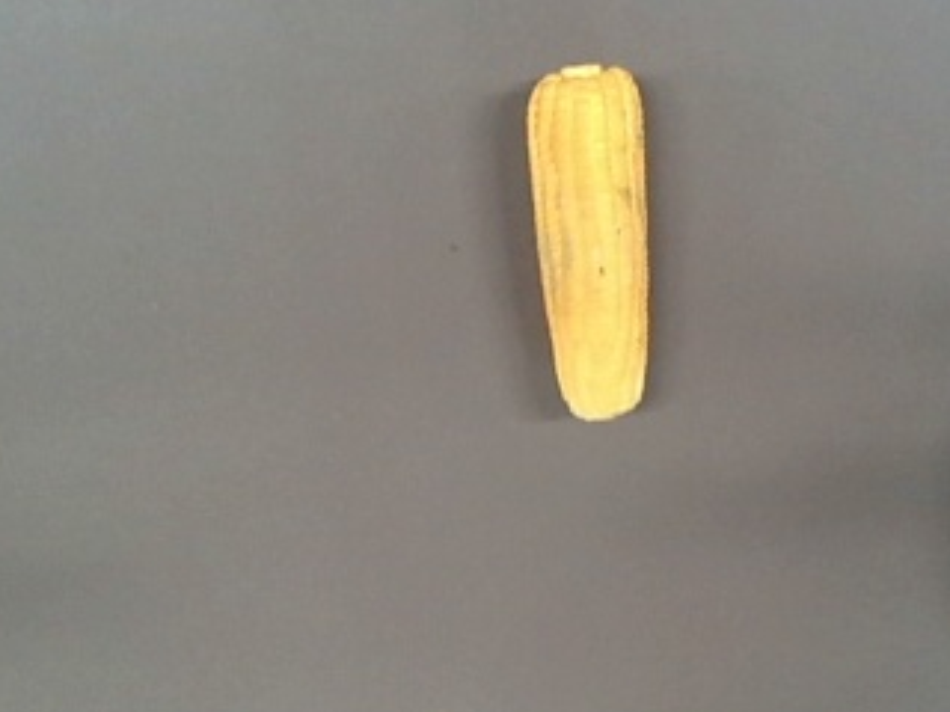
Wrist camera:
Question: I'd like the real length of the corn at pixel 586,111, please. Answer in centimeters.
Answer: 15.5 centimeters

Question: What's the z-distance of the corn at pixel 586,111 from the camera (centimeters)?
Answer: 47.7 centimeters

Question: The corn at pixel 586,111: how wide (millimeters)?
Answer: 47 millimeters

